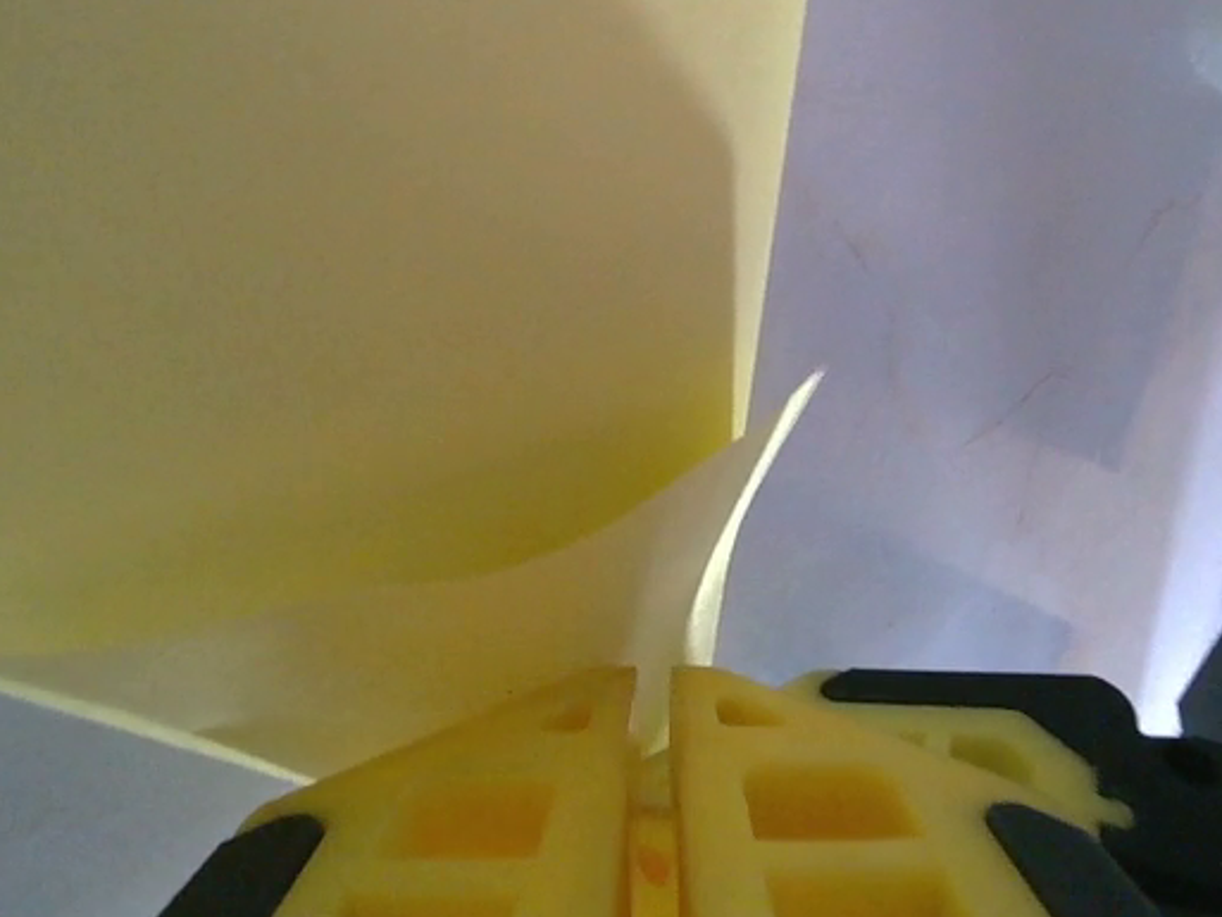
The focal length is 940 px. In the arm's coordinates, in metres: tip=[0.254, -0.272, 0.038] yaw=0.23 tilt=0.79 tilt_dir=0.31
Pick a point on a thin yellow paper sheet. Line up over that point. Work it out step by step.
Thin yellow paper sheet: pixel (332, 134)
Spot straight below the gripper: (531, 629)
Gap right in the picture ≈ -0.015 m
Gap up in the picture ≈ 0.057 m
Picture right, in the arm's axes = (cos(yaw), sin(yaw)) = (cos(0.23), sin(0.23)) = (0.974, 0.228)
Picture up, in the arm's axes = (-sin(yaw), cos(yaw)) = (-0.228, 0.974)
Move = gap right × picture right + gap up × picture up = -0.015 × (0.974, 0.228) + 0.057 × (-0.228, 0.974) = (-0.028, 0.052) m
Goal = tip + move = (0.254, -0.272) + (-0.028, 0.052) = (0.226, -0.220) m
Distance to move = √((-0.028)² + 0.052²) = 0.059 m
Lined up to begin with (within 0.02 m)? 0.059 ≥ 0.02, so no
